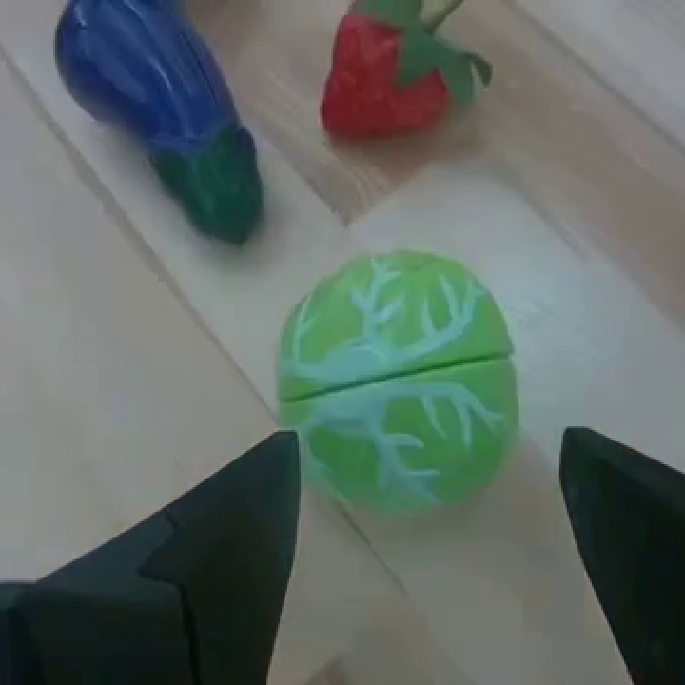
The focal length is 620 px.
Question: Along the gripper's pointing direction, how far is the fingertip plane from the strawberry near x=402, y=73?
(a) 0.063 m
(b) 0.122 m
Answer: (a)

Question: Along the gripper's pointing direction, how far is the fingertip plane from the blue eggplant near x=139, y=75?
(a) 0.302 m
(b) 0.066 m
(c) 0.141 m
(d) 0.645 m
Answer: (b)

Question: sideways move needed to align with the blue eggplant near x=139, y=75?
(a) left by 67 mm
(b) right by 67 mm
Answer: (a)

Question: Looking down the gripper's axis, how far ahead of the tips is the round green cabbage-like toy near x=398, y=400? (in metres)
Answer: 0.005 m.

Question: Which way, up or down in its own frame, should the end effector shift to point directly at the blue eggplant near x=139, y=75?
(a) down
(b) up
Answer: (b)

